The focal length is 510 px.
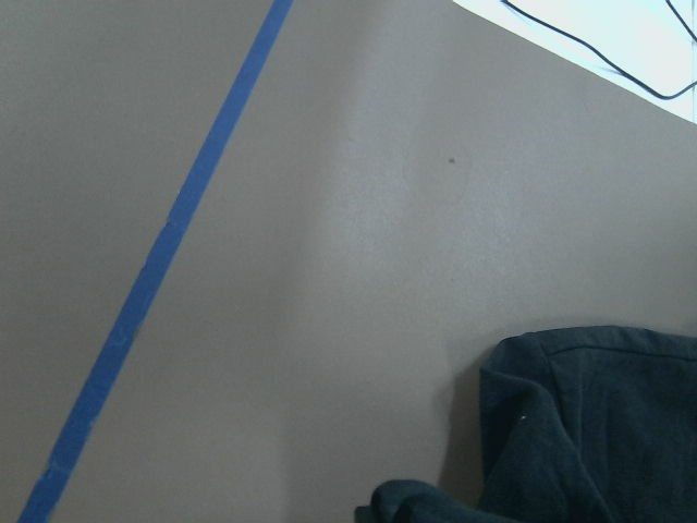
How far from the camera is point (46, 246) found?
0.698 feet

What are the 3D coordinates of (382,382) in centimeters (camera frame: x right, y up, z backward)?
(1.6, -5.5, -23.5)

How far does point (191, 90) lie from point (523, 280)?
20.0 cm

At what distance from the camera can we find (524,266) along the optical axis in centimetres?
27.8

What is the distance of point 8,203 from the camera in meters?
0.214

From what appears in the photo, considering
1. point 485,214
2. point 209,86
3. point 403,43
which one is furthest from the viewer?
point 403,43

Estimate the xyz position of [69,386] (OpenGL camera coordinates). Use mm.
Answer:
(-110, -48, -199)

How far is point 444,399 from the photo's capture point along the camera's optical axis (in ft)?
0.790

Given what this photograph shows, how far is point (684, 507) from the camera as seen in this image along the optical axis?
0.837 ft

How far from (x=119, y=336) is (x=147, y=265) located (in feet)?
0.107

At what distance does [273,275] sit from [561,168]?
191 millimetres

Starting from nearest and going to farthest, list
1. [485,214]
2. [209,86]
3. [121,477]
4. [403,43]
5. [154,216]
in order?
1. [121,477]
2. [154,216]
3. [209,86]
4. [485,214]
5. [403,43]

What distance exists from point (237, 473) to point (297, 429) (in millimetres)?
29

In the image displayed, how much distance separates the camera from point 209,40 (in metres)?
0.268

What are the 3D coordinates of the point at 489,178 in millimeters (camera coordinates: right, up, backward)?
(81, 50, -292)

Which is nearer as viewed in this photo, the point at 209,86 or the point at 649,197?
the point at 209,86

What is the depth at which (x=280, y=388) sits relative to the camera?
0.221 metres

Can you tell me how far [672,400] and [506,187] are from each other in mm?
146

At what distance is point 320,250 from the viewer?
247 mm

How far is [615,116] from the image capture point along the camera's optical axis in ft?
1.113

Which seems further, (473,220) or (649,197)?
(649,197)

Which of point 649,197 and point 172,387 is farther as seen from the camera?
point 649,197

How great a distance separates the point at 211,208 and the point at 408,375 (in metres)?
0.122
